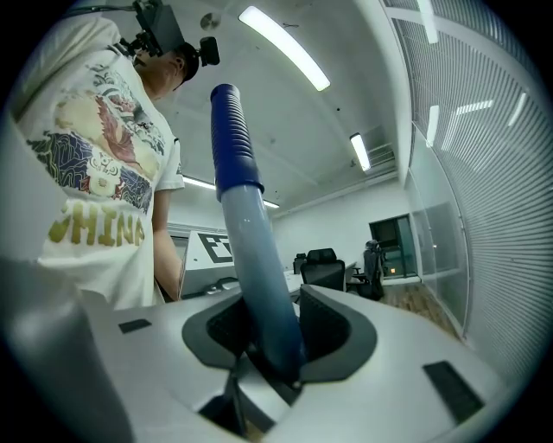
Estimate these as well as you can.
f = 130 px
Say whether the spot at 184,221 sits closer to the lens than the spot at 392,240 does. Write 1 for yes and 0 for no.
0

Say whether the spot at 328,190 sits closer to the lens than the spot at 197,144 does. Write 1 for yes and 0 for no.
0

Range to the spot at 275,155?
Roughly 10.0ft

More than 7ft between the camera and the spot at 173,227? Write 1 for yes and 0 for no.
1

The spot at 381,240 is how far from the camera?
Roughly 10.9ft

